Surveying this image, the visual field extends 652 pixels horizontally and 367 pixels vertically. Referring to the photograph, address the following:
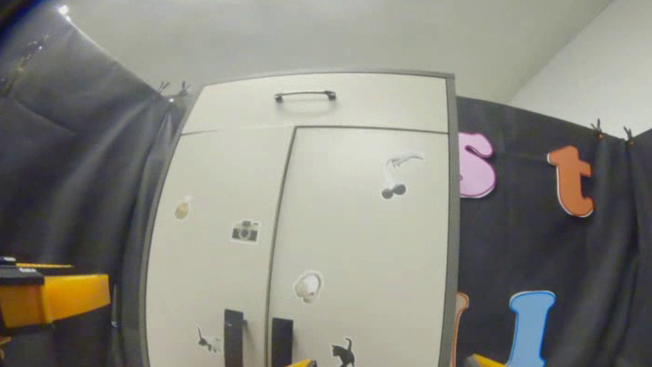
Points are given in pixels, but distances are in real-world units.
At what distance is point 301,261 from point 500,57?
1.81 meters

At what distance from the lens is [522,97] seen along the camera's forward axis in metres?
1.58

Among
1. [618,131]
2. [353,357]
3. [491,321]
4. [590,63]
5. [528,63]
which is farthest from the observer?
[528,63]

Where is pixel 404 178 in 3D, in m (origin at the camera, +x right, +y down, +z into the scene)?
(0.120, -0.010, 0.440)

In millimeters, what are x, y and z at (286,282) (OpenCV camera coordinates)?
(-61, 160, 401)

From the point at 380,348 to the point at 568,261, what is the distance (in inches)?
26.73

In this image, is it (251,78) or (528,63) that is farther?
(528,63)

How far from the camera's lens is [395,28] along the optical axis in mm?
1446

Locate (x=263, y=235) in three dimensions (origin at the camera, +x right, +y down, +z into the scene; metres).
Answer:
(-0.097, 0.086, 0.438)

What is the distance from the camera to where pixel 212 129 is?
22.07 inches

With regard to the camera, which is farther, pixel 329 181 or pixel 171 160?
pixel 171 160

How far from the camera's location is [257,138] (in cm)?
52.5

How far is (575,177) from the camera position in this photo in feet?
2.25

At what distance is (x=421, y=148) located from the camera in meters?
0.46

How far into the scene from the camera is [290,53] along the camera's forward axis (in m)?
1.72

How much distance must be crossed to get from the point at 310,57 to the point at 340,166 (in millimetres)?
1573

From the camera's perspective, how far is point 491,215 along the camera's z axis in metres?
0.72

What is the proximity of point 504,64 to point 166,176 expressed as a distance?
188.8cm

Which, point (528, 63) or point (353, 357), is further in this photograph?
point (528, 63)

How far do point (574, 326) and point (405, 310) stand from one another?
0.67 meters

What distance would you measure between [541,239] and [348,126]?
64.6cm

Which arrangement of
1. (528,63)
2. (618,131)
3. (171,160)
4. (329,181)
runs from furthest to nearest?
1. (528,63)
2. (618,131)
3. (171,160)
4. (329,181)

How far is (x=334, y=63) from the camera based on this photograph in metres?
1.78
